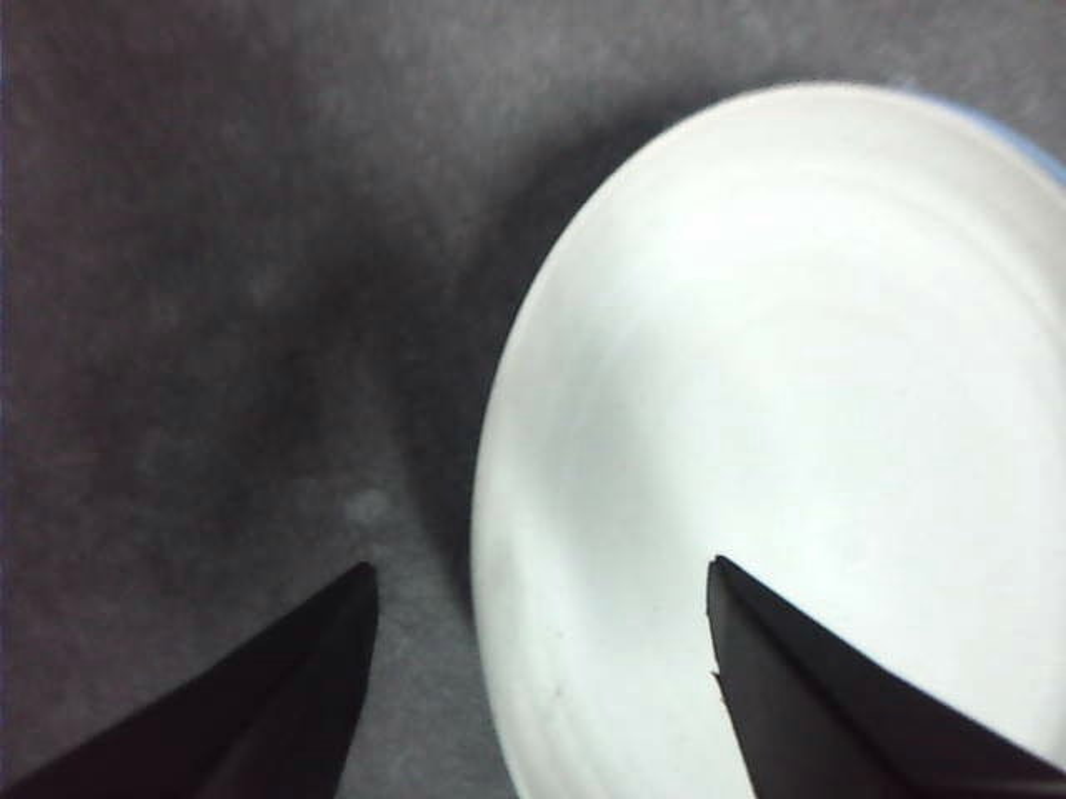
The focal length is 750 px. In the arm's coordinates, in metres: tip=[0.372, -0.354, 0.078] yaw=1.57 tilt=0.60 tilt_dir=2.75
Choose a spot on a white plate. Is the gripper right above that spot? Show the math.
White plate: pixel (801, 435)
Going straight down, the gripper lands at: (512, 575)
Gap right in the image ≈ 0.079 m
Gap up in the image ≈ 0.033 m
Image right, in the arm's axes = (cos(yaw), sin(yaw)) = (cos(1.57), sin(1.57)) = (0.001, 1.000)
Image up, in the arm's axes = (-sin(yaw), cos(yaw)) = (-1.000, 0.001)
Move = gap right × image right + gap up × image up = 0.079 × (0.001, 1.000) + 0.033 × (-1.000, 0.001) = (-0.033, 0.079) m
Goal = tip + move = (0.372, -0.354) + (-0.033, 0.079) = (0.339, -0.275) m
Length of the move = √((-0.033)² + 0.079²) = 0.086 m
Lined up (within 0.02 m)? 0.086 ≥ 0.02, so no
